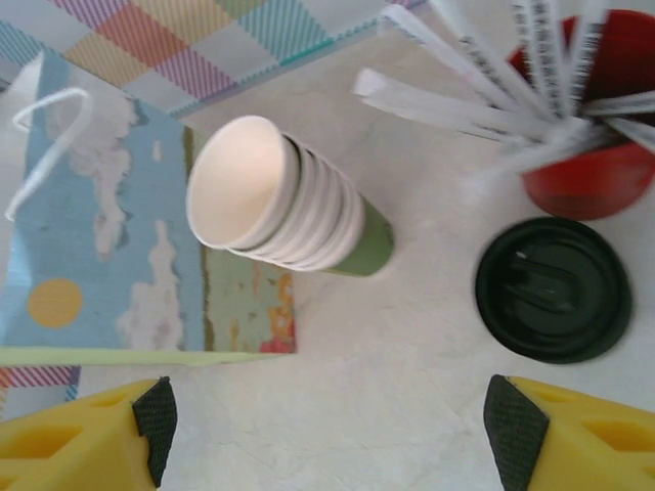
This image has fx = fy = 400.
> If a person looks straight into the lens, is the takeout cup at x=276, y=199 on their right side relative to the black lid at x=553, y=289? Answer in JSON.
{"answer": "yes"}
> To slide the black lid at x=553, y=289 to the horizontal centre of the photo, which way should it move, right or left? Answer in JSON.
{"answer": "left"}
